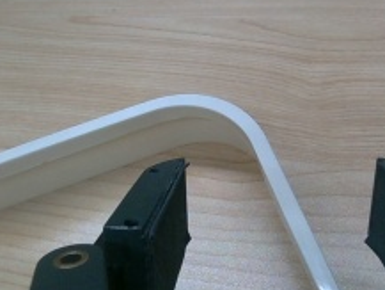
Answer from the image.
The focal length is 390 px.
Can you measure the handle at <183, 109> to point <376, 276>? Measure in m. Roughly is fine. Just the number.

0.10

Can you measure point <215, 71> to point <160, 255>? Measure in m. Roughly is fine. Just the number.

0.15

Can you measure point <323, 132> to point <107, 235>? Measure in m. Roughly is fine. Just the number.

0.13

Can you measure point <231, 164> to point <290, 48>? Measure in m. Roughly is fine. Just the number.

0.08

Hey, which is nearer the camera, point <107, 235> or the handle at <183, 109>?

point <107, 235>

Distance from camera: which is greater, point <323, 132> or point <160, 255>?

point <323, 132>

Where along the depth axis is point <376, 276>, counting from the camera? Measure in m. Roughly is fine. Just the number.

0.13

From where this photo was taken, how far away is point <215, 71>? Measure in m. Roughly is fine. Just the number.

0.21

